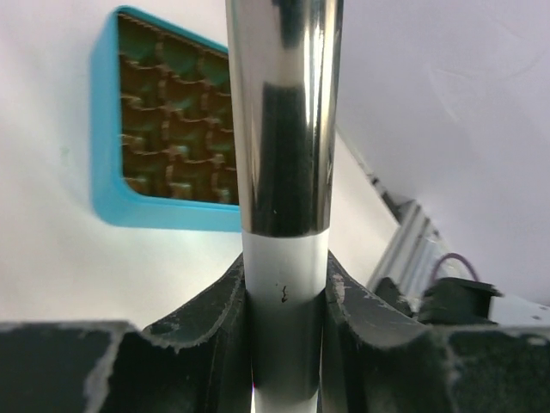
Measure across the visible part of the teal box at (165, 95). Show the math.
Actual size ≈ 19.3 cm
Opposite edges: (165, 21), (165, 228)
Size in pixels = 228 − 21 = 207 px
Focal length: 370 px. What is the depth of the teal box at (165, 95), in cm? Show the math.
Depth = focal length × actual size ÷ size in pixels = 370 × 19.3 ÷ 207 = 34.5 cm
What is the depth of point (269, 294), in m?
0.094
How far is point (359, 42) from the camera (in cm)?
58.7
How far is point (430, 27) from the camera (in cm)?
52.7
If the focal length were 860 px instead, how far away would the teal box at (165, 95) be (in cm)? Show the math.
Depth = focal length × actual size ÷ size in pixels = 860 × 19.3 ÷ 207 = 80.2 cm
